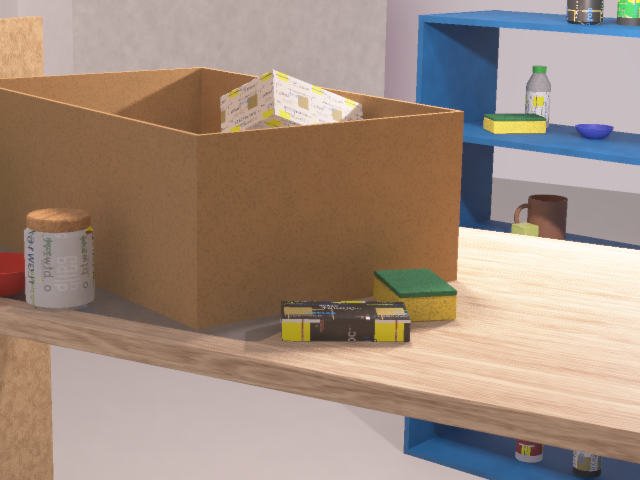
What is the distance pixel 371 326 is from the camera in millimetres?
1537

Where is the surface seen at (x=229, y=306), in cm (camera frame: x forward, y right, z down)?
(159.6, -10.3, 7.6)

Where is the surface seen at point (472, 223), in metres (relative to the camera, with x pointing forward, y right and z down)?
(3.137, 0.342, -0.037)

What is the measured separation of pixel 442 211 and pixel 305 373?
0.41 meters

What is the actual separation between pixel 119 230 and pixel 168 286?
0.12 meters

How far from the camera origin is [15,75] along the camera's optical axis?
242.1cm

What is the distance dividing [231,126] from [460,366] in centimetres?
52.1

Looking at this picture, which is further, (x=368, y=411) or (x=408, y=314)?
(x=368, y=411)

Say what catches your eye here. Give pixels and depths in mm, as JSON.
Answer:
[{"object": "jar", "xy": [59, 259], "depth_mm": 1616}]

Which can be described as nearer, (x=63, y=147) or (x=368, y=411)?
(x=63, y=147)

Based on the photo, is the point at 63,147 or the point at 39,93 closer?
the point at 63,147

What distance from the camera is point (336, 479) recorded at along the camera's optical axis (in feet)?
9.64

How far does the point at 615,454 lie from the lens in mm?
1295

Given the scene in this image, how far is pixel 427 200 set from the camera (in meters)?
1.76

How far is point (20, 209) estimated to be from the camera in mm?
1896

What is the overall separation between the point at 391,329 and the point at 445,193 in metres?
0.29

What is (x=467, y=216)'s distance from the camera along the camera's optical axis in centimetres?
311.6

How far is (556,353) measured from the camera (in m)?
1.51
